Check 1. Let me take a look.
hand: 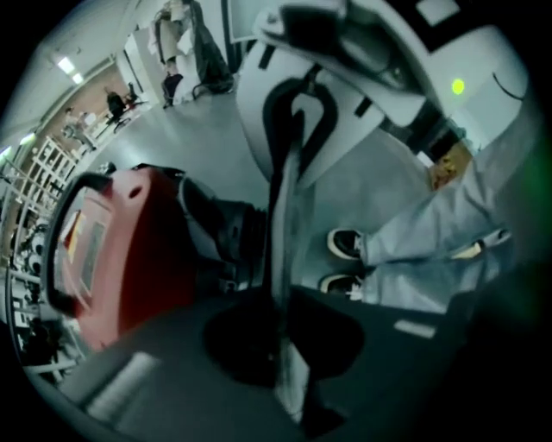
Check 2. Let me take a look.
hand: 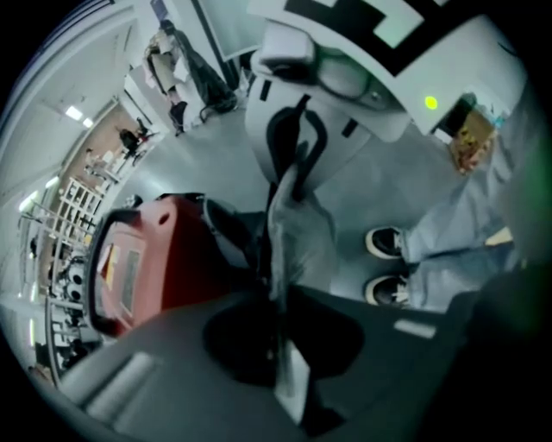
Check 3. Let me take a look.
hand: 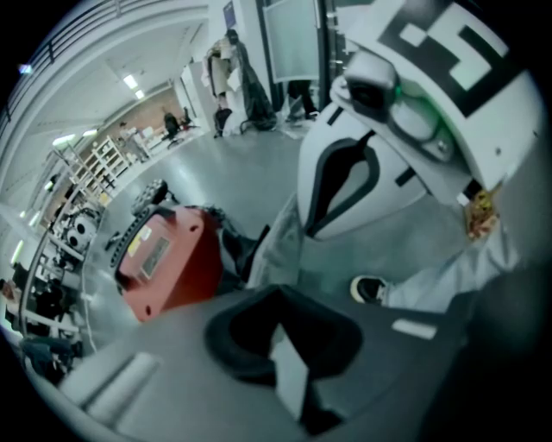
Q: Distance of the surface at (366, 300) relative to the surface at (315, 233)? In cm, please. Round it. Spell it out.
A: Forty-nine centimetres.
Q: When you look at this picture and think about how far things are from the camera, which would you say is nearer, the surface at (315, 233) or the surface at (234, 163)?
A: The surface at (315, 233).
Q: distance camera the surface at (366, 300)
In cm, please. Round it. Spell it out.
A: Thirty-eight centimetres.
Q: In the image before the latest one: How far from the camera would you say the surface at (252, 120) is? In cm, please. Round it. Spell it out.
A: Eight centimetres.
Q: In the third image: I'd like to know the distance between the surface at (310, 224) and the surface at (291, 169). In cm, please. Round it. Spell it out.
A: One hundred two centimetres.
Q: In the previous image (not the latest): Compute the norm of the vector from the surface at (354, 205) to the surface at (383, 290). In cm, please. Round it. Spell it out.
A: Thirty-five centimetres.
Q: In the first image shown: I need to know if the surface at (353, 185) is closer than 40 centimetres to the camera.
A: No.
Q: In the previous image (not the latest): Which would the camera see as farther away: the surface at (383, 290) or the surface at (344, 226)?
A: The surface at (344, 226).
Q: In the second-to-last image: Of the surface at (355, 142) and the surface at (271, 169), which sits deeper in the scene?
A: The surface at (271, 169).
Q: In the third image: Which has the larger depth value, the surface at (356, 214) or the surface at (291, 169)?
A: The surface at (291, 169).
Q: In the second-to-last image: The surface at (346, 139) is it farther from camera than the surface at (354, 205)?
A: No.
